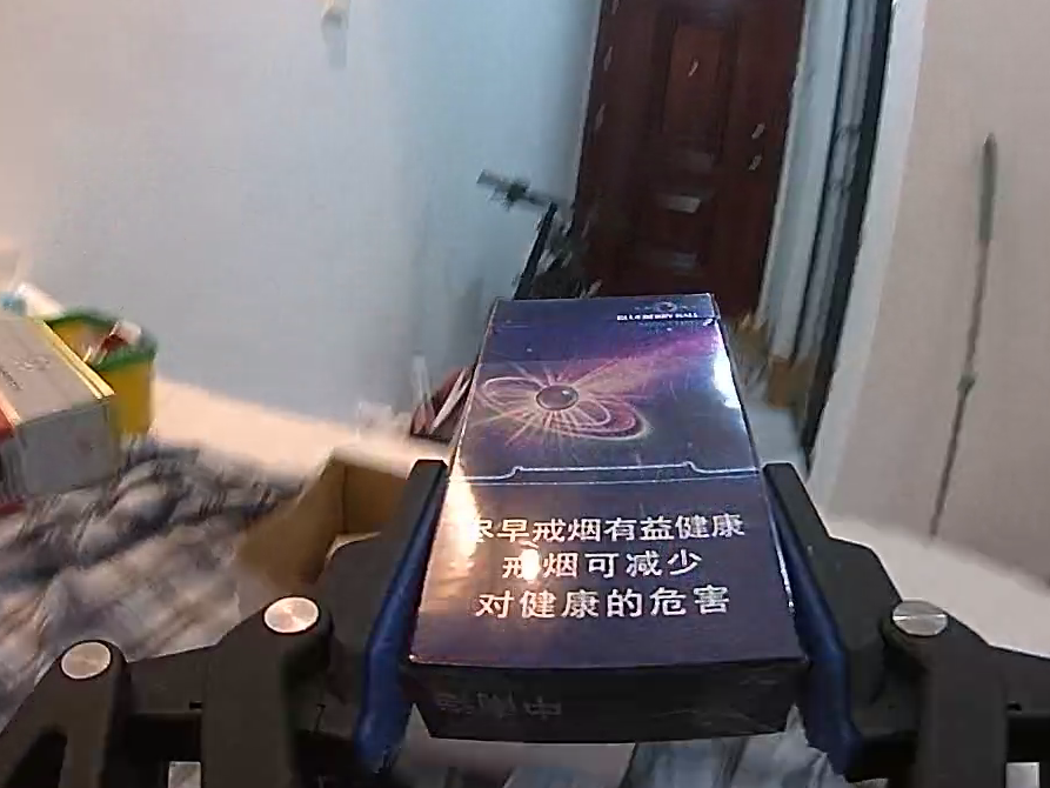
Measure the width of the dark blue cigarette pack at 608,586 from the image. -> I'd say 4.7 cm.
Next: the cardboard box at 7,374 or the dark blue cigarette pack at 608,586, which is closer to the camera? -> Closer: the dark blue cigarette pack
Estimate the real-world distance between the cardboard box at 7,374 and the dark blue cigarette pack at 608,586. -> That's roughly 14.1 cm.
